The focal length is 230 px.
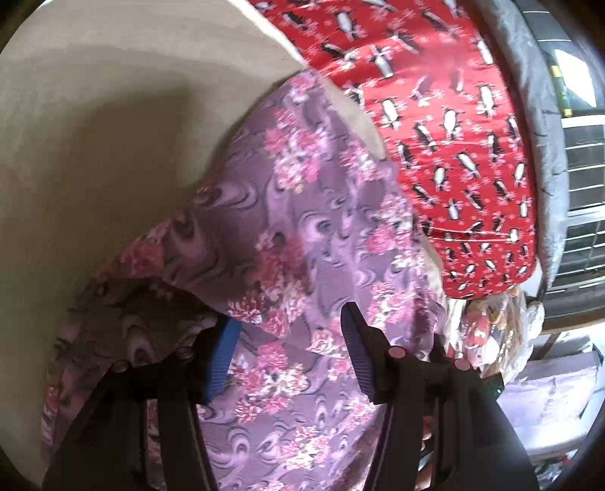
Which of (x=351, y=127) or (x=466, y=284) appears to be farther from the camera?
(x=466, y=284)

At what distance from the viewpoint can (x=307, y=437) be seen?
0.14 m

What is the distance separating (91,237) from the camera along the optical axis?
7.6cm

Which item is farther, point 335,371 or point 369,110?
point 369,110

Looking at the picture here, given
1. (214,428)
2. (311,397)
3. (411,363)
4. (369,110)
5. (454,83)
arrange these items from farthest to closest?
(369,110)
(454,83)
(311,397)
(214,428)
(411,363)

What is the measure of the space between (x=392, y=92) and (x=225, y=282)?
34.1 centimetres

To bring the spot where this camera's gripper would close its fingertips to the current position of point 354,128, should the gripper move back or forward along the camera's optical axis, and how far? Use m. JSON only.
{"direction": "forward", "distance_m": 0.080}

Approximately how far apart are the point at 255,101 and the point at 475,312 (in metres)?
0.99

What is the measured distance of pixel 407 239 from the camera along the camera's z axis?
0.777 feet

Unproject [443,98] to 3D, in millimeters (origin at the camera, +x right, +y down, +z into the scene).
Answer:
(217, -213, 229)

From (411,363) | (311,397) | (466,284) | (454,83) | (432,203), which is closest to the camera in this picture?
(411,363)

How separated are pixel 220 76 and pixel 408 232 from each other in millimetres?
237

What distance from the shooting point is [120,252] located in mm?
85

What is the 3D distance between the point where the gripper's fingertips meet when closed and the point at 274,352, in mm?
30

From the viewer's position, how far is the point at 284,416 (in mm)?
129

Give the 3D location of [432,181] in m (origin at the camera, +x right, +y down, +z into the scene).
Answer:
(0.247, -0.116, 0.344)

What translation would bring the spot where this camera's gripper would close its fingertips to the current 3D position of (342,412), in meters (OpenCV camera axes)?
(0.045, 0.113, 0.036)

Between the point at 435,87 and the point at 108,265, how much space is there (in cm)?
39.3

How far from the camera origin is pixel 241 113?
0.433 feet

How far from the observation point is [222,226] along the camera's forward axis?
103 millimetres

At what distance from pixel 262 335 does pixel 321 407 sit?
8.9 centimetres

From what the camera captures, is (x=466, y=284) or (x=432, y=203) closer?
(x=432, y=203)

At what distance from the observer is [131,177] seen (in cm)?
8.9

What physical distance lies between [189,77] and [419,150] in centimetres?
34.6

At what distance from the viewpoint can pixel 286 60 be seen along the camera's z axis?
159 millimetres

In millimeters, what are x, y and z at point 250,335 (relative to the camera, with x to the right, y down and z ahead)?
(-23, 49, 120)

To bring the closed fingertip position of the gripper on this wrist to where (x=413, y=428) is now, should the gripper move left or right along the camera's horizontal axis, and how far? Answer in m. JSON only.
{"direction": "right", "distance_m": 0.032}
